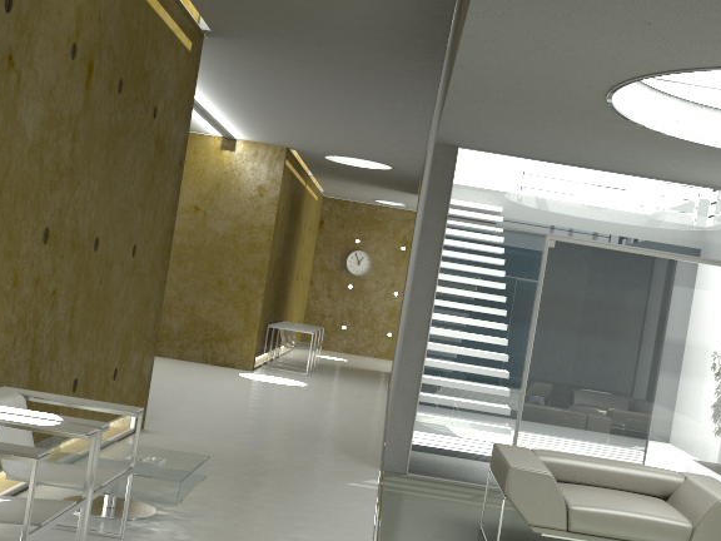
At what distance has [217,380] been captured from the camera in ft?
46.7

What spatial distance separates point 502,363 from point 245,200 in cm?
801

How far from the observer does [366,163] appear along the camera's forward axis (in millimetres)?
17218

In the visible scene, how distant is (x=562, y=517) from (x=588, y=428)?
2794 mm

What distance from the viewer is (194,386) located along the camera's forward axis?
13.1 metres

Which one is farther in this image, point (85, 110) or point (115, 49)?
point (115, 49)

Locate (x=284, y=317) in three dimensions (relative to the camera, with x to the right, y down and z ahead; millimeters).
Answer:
(-1344, 842, 19859)

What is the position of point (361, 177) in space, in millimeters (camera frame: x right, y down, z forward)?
(17, -1570, 18873)

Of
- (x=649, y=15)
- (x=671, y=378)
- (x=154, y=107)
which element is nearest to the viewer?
(x=649, y=15)

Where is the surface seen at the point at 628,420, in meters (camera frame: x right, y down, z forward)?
(2.19, 1.22, 8.91)

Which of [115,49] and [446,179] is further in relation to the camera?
[446,179]

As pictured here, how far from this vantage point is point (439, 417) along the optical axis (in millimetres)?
8999

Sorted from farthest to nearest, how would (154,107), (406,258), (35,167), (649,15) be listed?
(406,258) → (154,107) → (35,167) → (649,15)

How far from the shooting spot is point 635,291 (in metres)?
8.93

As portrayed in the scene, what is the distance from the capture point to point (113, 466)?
5.91 metres

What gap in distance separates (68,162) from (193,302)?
1009 cm

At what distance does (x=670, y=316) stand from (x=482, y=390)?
1640mm

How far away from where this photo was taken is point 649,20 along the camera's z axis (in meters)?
4.54

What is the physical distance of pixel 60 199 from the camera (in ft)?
20.5

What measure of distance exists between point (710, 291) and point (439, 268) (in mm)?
2208

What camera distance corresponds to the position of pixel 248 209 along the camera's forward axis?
16.3 m

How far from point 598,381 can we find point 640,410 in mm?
412

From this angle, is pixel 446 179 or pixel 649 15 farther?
pixel 446 179
